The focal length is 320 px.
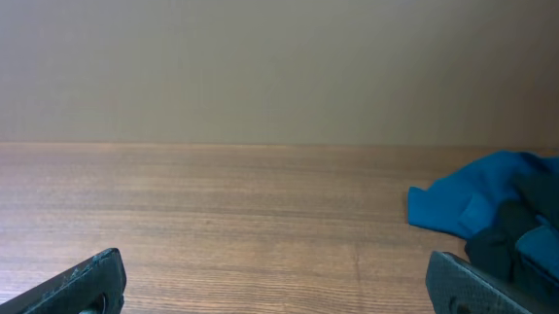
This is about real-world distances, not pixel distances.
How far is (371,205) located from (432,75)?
0.902 feet

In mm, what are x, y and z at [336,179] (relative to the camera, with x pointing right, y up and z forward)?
(92, -36, 508)

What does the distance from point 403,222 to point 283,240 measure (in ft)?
0.53

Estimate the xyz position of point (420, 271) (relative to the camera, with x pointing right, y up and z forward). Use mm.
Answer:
(151, -123, 336)

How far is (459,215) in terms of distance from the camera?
406 mm

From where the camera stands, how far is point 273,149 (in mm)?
612

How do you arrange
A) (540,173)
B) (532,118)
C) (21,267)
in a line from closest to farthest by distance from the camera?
(21,267)
(540,173)
(532,118)

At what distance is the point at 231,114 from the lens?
604 millimetres

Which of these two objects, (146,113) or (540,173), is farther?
(146,113)

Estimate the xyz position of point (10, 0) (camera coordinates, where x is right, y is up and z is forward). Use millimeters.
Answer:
(-452, 263, 524)

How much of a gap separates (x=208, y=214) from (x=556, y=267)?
384mm

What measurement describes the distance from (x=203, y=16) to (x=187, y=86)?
128 mm

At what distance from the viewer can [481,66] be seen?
0.54 metres

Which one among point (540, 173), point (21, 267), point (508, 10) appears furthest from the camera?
point (508, 10)

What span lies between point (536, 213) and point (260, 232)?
1.112 feet

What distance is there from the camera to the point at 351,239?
0.38 metres

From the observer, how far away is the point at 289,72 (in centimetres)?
55.9

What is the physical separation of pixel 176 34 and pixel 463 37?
48.4 centimetres

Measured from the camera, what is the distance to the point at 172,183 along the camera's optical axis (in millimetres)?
505

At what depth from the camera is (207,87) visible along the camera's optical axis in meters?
0.58

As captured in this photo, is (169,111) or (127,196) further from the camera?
(169,111)

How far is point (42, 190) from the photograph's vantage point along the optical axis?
0.49 m

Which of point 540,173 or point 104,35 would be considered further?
point 104,35
